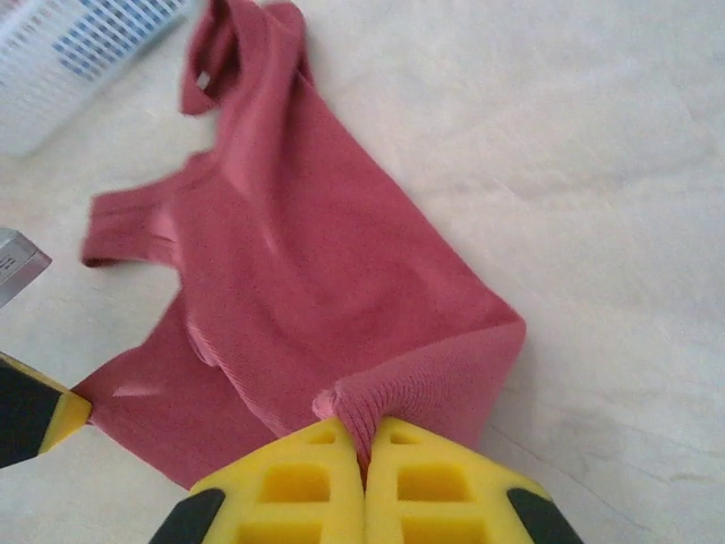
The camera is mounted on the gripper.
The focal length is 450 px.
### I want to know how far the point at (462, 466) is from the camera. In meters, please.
0.069 m

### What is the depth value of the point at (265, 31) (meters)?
0.319 m

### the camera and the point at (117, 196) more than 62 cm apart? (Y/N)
N

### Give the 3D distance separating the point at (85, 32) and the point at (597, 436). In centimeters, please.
51.2 cm

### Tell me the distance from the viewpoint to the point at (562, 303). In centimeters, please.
21.9 cm

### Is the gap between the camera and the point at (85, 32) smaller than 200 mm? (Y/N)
N

